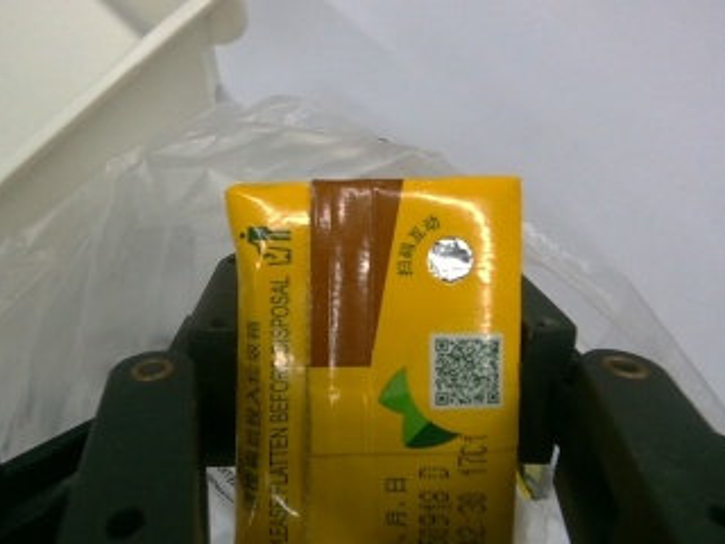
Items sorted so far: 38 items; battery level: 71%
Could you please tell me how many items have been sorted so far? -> So far, 38 items have been sorted.
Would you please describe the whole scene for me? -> A yellow carton with a brown band, a QR code and Chinese and English printing sits between two black gripper jaws. Behind it is a crinkled clear plastic bag on a pale surface. Part of a white tray or bin with a raised rim shows in the upper left corner.
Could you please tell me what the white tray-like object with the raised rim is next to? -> A clear plastic bag
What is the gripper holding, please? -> A yellow carton
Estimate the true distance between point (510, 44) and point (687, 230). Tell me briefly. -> Between point (510, 44) and point (687, 230), the distance is 4.5 inches.
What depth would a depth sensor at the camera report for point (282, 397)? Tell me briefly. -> Point (282, 397) sits 2.9 inches from the camera.
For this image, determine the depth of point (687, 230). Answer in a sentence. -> From where the picture was taken, point (687, 230) is about 8.6 inches away.
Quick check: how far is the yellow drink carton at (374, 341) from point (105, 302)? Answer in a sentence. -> The actual distance between the yellow drink carton at (374, 341) and point (105, 302) is close to 5.4 inches.
